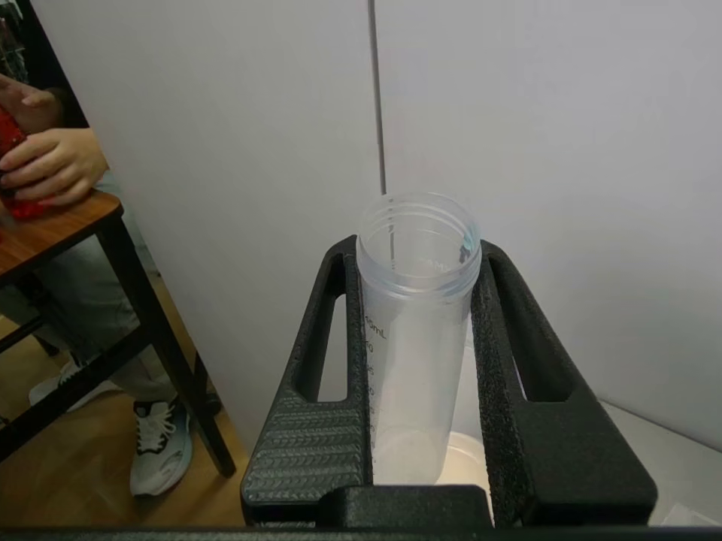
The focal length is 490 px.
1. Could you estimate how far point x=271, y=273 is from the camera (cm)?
Approximately 57.5 cm.
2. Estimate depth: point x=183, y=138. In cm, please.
Its depth is about 50.6 cm.
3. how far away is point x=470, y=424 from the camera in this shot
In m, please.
0.351 m.
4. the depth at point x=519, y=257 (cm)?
Estimated at 33.1 cm.
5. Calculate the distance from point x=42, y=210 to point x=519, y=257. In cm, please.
Just about 64.3 cm.
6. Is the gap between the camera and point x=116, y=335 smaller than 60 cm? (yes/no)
No.
